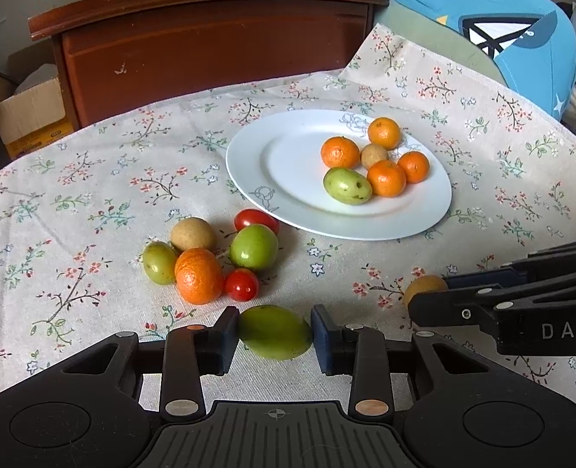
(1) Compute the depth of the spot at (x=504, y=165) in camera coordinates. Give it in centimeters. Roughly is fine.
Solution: 33
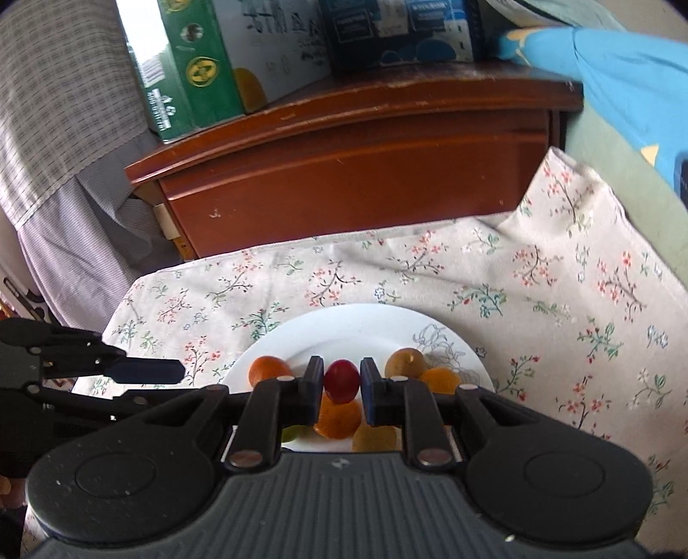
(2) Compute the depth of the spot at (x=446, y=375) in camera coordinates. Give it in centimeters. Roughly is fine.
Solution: 18
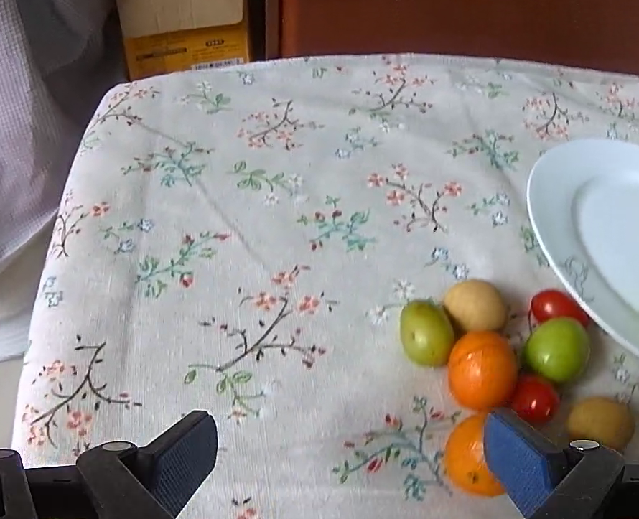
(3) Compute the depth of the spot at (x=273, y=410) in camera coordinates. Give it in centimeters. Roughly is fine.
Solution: 21
